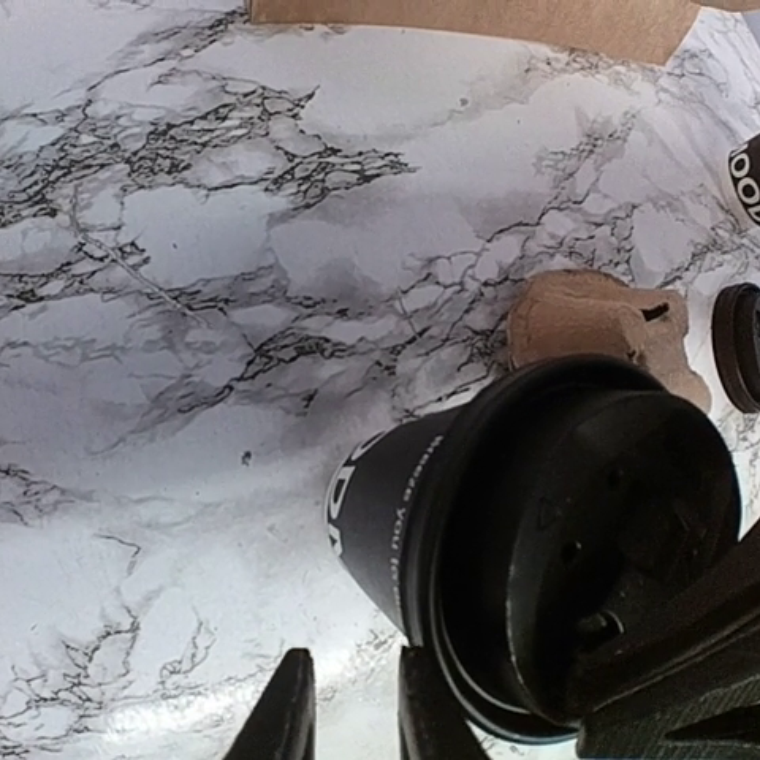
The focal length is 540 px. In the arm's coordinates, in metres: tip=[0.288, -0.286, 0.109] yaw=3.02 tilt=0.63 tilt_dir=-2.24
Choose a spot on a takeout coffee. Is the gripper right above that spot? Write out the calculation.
Takeout coffee: pixel (532, 554)
Spot straight below the gripper: (260, 563)
Gap right in the picture: about 0.023 m
Gap up in the picture: about 0.024 m
Picture right, in the arm's axes = (cos(yaw), sin(yaw)) = (cos(3.02), sin(3.02)) = (-0.993, 0.121)
Picture up, in the arm's axes = (-sin(yaw), cos(yaw)) = (-0.121, -0.993)
Move = gap right * picture right + gap up * picture up = 0.023 * (-0.993, 0.121) + 0.024 * (-0.121, -0.993) = (-0.026, -0.021) m
Target = tip + move = (0.288, -0.286) + (-0.026, -0.021) = (0.262, -0.307) m
Length of the move = sqrt((-0.026)^2 + (-0.021)^2) = 0.033 m
Lined up (within 0.02 m)? 0.033 >= 0.02, so no
